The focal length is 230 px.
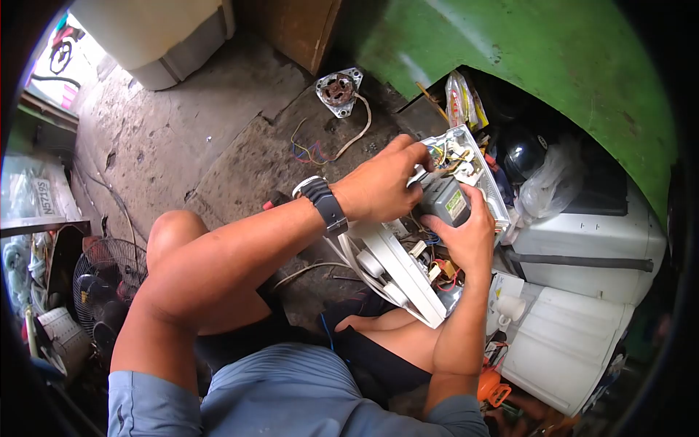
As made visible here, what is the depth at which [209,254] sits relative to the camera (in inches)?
6.94

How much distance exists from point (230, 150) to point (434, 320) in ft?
2.363

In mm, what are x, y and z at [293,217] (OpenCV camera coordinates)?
(-47, 2, 208)

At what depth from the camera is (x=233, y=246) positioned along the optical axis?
18.5 centimetres

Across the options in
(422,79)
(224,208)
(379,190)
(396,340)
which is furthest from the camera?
(224,208)

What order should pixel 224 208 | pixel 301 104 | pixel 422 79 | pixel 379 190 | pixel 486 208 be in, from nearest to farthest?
pixel 379 190, pixel 486 208, pixel 422 79, pixel 224 208, pixel 301 104

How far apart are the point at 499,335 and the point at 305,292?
0.831m

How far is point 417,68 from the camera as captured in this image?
50.3 centimetres

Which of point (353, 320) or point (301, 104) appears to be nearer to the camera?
point (353, 320)

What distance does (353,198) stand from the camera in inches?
8.74

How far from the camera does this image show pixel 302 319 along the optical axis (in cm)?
72.7

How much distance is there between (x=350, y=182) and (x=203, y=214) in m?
0.610

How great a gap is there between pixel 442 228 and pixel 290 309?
60.1 cm

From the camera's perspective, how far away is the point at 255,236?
0.194m

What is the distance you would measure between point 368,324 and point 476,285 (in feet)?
1.169

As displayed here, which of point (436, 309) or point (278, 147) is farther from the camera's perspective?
point (278, 147)

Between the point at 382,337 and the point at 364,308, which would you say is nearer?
the point at 382,337

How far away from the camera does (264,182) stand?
672mm

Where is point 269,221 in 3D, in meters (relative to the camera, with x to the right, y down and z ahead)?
(-0.069, 0.006, 0.205)

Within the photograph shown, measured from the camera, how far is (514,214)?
0.648 metres

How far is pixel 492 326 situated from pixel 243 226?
943mm

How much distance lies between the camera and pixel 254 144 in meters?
0.666

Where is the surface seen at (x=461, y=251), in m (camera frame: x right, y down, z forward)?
(0.173, 0.052, 0.295)
